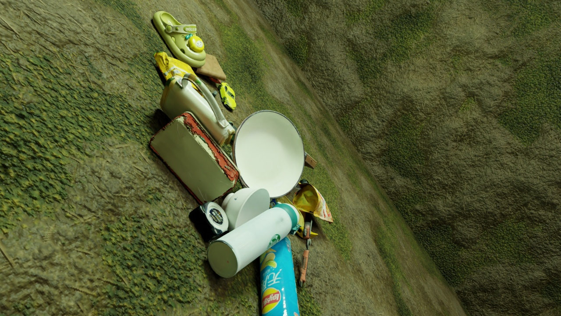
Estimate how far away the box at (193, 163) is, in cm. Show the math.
Edges: (166, 124), (224, 194)
Real size across the view ≈ 17.2 cm
Size in pixels = √((224 − 166)² + (194 − 124)²) = 91 px
Focal length ≈ 400 px
Depth = focal length × real size / size in pixels = 400 × 17.2 / 91 = 75.6 cm
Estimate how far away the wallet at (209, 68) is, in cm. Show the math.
Edges: (196, 69), (226, 78)
Real size across the view ≈ 9.2 cm
Size in pixels = √((226 − 196)² + (78 − 69)²) = 31 px
Depth = focal length × real size / size in pixels = 400 × 9.2 / 31 = 118.7 cm
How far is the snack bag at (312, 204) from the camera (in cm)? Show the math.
Edges: (292, 201), (333, 219)
Real size across the view ≈ 13.0 cm
Size in pixels = √((333 − 292)² + (219 − 201)²) = 45 px
Depth = focal length × real size / size in pixels = 400 × 13.0 / 45 = 115.6 cm
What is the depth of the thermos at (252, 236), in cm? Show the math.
Edges: (210, 266), (298, 214)
Real size across the view ≈ 19.1 cm
Size in pixels = √((298 − 210)² + (266 − 214)²) = 102 px
Depth = focal length × real size / size in pixels = 400 × 19.1 / 102 = 74.9 cm
